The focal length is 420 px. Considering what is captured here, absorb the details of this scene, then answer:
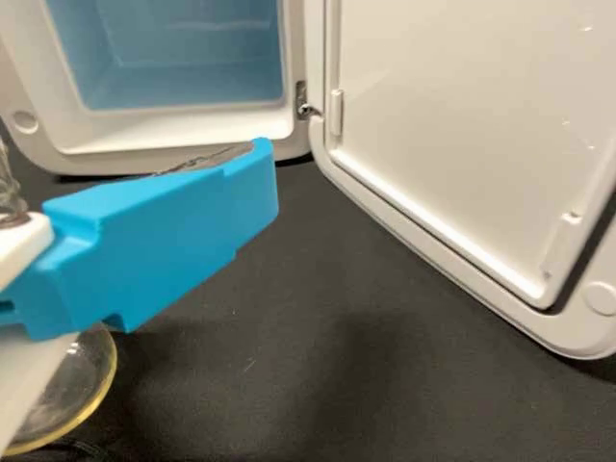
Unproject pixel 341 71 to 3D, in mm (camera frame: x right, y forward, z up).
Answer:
(27, 309, 117)

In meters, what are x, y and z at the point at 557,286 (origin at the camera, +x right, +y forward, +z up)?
(0.125, 0.209, -0.027)

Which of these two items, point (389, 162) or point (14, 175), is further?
point (14, 175)

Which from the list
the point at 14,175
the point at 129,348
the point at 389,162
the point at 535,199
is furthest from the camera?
the point at 14,175

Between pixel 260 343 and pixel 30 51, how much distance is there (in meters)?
0.310

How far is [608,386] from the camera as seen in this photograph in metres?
0.223

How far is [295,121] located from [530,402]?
276mm

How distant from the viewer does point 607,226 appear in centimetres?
18.0

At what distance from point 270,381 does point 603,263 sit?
172mm

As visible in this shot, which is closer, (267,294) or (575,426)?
(575,426)

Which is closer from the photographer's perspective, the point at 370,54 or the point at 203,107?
the point at 370,54

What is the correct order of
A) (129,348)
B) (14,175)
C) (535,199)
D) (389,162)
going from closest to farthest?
(535,199)
(129,348)
(389,162)
(14,175)

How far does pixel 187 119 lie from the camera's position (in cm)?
42.7

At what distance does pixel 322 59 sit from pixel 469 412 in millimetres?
251

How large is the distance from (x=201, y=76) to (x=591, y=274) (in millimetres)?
458

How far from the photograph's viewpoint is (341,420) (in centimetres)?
21.5

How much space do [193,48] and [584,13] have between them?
0.473 m

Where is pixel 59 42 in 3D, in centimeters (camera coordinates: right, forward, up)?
(-22.5, 39.0, 17.4)

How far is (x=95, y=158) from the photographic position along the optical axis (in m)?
0.389

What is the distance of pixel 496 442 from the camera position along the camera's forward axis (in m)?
0.204

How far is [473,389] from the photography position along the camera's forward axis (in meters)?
0.225

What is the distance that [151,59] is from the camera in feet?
1.756

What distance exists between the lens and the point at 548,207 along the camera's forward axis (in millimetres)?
202
